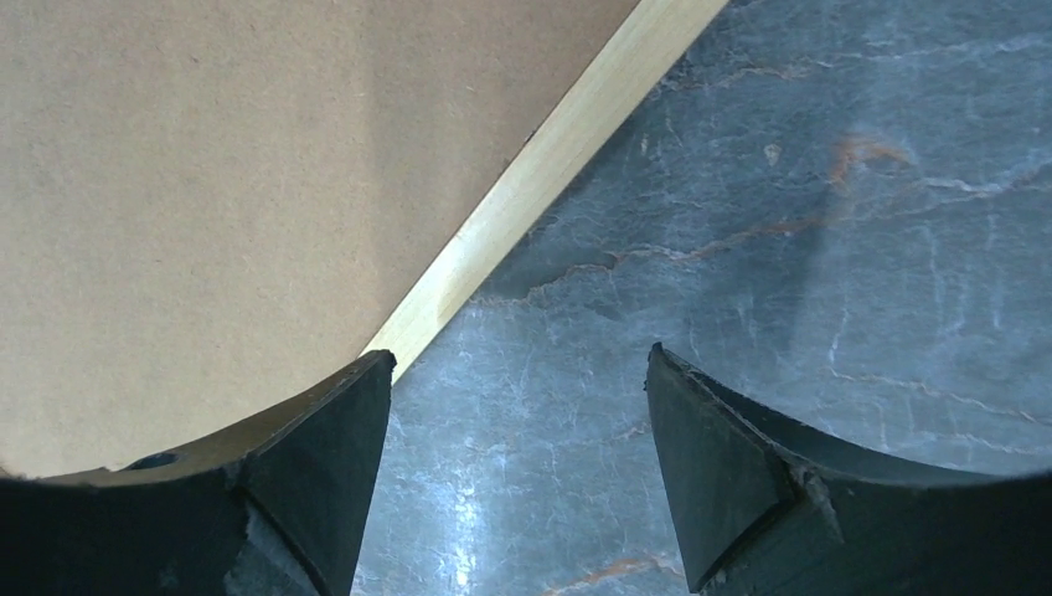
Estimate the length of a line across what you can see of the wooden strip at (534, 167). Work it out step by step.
Physical size ≈ 1.6 cm
Endpoints: (519, 154), (561, 191)
Size in the image = √((561 - 519)² + (191 - 154)²) = 56 px
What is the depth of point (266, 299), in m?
0.194
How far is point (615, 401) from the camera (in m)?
0.180
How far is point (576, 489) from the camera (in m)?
0.198
